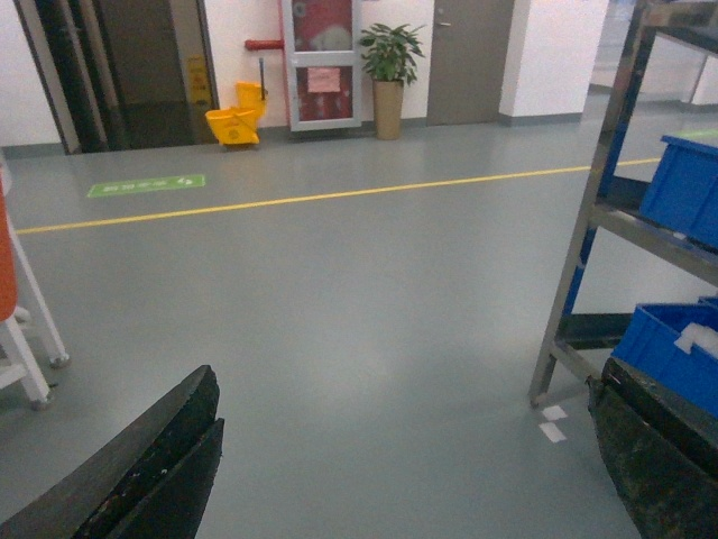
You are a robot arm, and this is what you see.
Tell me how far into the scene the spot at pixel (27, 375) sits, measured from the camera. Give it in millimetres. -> 1299
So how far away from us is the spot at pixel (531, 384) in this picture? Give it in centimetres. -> 140.0
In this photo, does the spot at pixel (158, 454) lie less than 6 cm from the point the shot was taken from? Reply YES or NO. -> NO.
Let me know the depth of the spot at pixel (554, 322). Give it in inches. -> 49.1
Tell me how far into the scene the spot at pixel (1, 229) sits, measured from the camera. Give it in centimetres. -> 109.7
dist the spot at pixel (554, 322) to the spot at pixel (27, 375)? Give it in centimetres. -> 150.3
